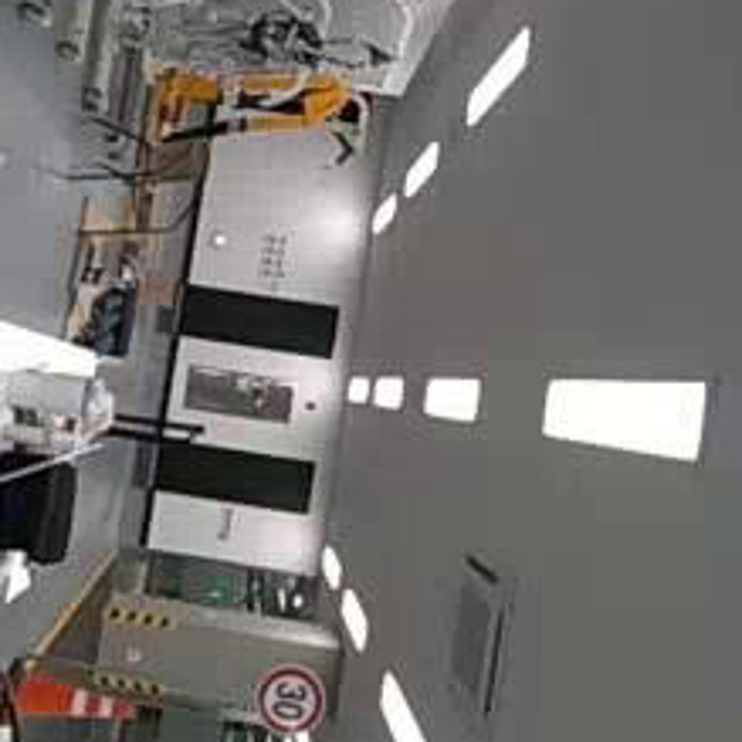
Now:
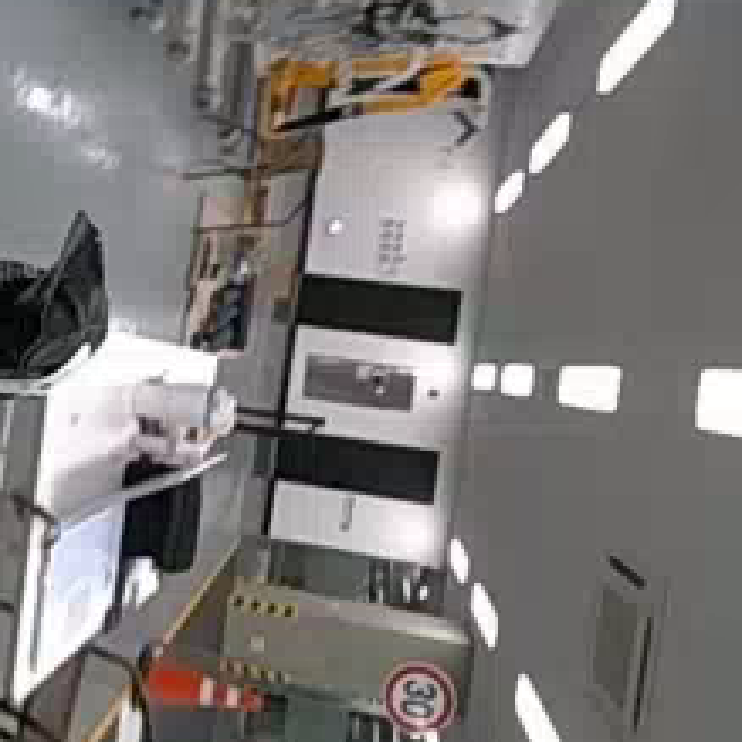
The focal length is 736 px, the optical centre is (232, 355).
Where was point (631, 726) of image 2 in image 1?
[483, 714]
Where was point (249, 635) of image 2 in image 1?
[124, 647]
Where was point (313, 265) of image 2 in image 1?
[196, 277]
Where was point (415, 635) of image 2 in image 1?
[288, 641]
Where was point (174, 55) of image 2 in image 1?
[64, 55]
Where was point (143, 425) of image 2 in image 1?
[19, 415]
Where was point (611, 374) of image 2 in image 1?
[472, 386]
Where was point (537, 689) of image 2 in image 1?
[401, 686]
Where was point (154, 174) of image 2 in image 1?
[40, 174]
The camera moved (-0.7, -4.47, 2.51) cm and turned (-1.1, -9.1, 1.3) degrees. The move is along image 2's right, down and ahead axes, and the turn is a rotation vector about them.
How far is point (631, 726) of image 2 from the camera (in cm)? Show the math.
In image 1: (483, 714)
Lens distortion: small
Without the rotation = (483, 714) rotated by (1.1, 9.1, -1.3) degrees = (628, 714)
Shift in y = 714 - 726 = -12 px
Pixels from centre = 714 - 355 = 359 px
Depth = (focal length * move down - pixels from centre * move ahead) / shift = (736 * (-4.47) - 359 * 2.51) / (-12) = (-3289.92 - 901.09) / (-12) = -4191.01 / (-12) = 349.3 cm
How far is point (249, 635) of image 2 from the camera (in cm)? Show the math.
In image 1: (124, 647)
Lens distortion: small
Without the rotation = (124, 647) rotated by (1.1, 9.1, -1.3) degrees = (248, 629)
Shift in y = 629 - 635 = -6 px, too small to triangulate
Estimated depth ≈ 740.3 cm
